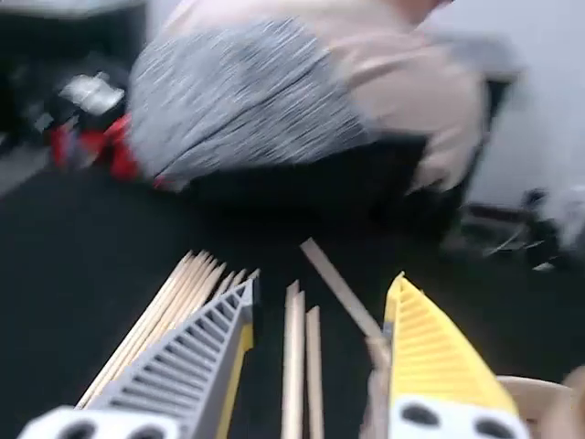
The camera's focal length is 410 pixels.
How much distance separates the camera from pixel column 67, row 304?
The camera is 39.8 centimeters from pixel column 67, row 304.
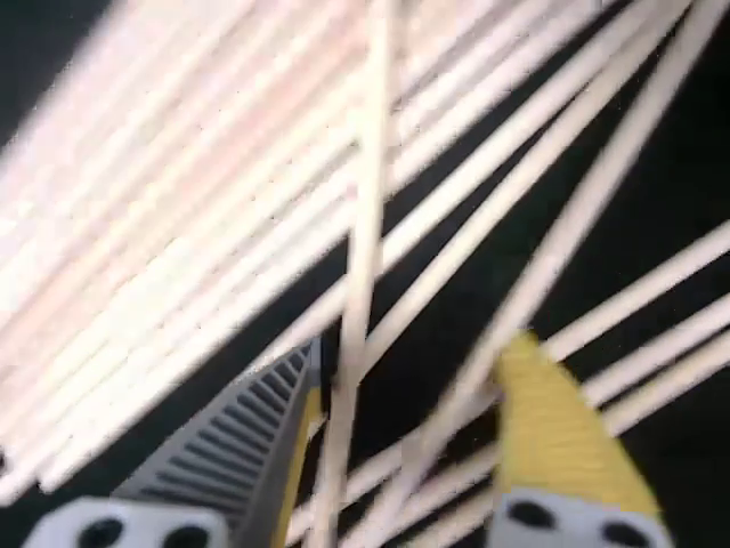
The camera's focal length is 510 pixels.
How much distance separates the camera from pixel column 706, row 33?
The camera is 11.0 centimeters from pixel column 706, row 33.
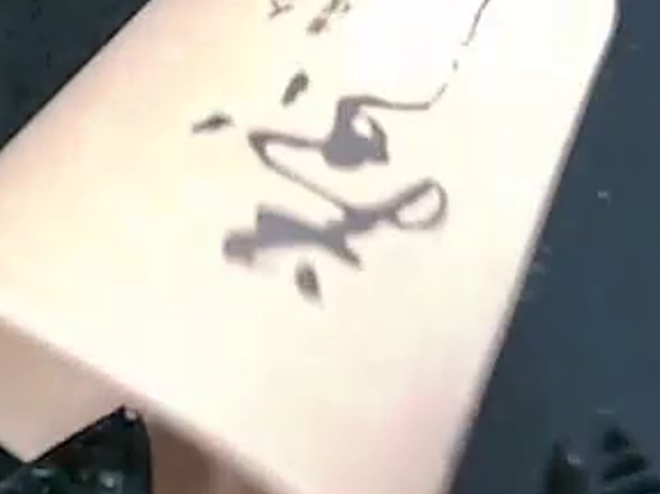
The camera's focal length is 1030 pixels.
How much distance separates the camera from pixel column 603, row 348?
The camera is 20.9 centimeters from pixel column 603, row 348.
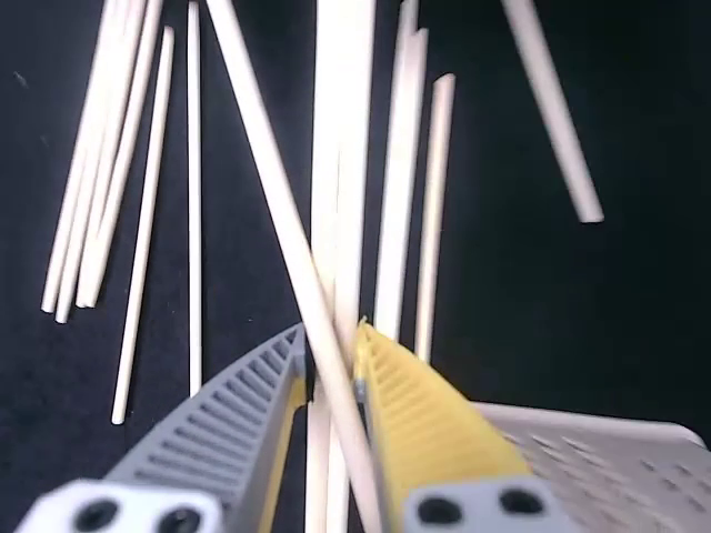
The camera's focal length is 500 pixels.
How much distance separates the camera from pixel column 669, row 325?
The camera is 26.1 centimeters from pixel column 669, row 325.
